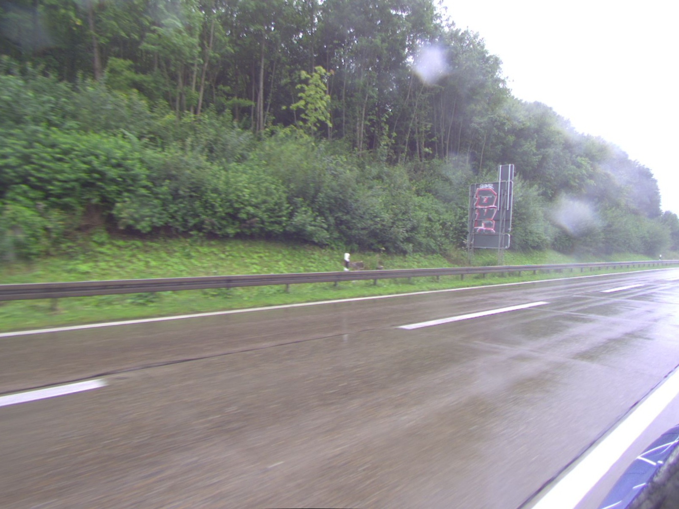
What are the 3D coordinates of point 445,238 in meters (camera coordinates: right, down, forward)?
(6.49, -0.96, 26.30)

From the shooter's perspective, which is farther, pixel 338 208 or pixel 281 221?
pixel 338 208

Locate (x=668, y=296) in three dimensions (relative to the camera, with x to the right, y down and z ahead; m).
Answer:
(11.14, 1.36, 15.10)

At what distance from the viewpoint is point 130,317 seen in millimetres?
8563

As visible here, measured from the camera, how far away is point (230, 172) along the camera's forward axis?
16.8 m

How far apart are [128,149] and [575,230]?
38287mm

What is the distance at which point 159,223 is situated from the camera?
14.0 m

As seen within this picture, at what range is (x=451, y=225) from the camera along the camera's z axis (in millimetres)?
27120

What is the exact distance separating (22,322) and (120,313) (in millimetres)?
1706

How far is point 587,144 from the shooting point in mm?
58190

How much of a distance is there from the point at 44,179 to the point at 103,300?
5.64 meters

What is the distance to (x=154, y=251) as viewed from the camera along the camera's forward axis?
13.7 metres

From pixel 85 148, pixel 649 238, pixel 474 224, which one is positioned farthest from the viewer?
pixel 649 238

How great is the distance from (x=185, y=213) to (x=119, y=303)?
6336 mm

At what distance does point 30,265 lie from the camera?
10954 mm

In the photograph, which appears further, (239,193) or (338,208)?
(338,208)

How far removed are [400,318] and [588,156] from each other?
53.2m

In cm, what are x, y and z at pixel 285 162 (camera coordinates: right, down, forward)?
(-249, -406, 1912)

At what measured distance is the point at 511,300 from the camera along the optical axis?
41.9 feet

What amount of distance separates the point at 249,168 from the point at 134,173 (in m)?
6.66

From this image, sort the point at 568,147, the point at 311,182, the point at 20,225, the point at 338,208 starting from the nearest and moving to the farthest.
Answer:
the point at 20,225 → the point at 311,182 → the point at 338,208 → the point at 568,147

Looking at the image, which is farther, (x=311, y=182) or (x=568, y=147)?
(x=568, y=147)

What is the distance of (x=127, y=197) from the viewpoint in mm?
13496
